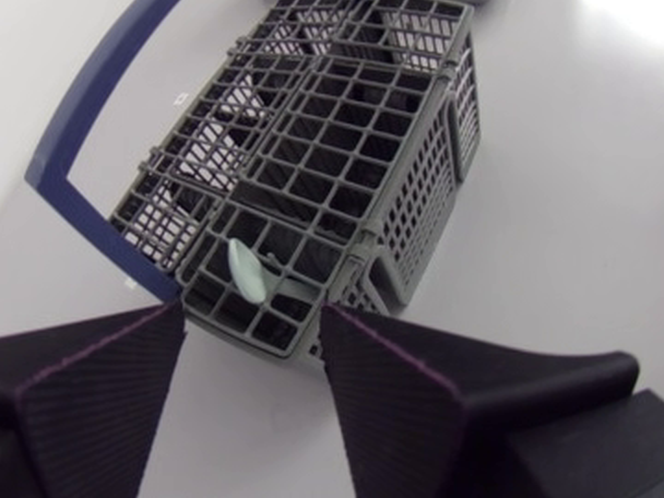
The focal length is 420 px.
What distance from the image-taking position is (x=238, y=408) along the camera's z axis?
0.273m

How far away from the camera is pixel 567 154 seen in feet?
0.906

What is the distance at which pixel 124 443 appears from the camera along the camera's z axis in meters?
0.070

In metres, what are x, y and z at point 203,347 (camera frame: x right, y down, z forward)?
(-0.095, 0.077, 0.302)

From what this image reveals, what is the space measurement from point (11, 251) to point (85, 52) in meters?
0.365

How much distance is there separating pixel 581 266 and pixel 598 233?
1.10 inches

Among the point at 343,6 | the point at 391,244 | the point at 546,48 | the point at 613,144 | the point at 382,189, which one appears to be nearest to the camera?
the point at 382,189

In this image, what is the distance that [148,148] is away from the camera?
43.4cm

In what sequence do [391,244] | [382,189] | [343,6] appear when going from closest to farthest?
[382,189] < [391,244] < [343,6]

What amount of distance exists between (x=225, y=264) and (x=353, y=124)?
0.094 m

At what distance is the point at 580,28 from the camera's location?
316mm

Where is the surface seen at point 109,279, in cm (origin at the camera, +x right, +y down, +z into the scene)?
(-21.3, 3.4, 36.4)

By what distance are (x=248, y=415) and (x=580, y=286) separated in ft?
0.772

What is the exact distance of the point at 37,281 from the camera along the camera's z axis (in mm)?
401

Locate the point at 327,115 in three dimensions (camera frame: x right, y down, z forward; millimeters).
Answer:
(-1, -69, 208)

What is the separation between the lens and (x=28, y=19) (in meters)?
0.448

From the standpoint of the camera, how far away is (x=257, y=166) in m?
0.199

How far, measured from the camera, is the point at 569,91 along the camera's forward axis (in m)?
0.295

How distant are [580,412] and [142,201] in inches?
8.52

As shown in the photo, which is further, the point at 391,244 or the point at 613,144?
the point at 613,144

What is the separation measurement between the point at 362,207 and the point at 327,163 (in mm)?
31

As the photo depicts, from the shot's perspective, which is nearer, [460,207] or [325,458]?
[325,458]

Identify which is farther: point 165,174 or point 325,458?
point 325,458
